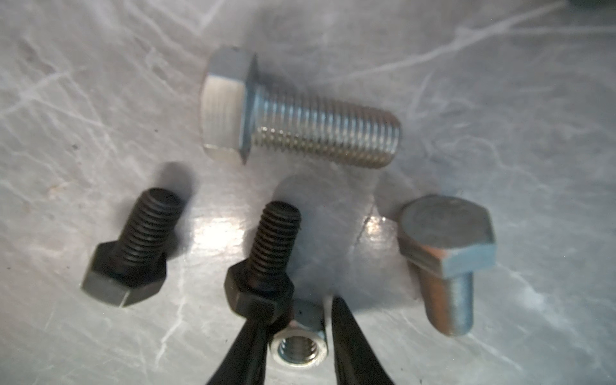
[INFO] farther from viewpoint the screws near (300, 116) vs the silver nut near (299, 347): The silver nut.
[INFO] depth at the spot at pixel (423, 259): 0.063 m.
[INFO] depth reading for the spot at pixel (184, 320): 0.100 m.
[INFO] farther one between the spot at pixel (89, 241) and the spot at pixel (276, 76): The spot at pixel (89, 241).
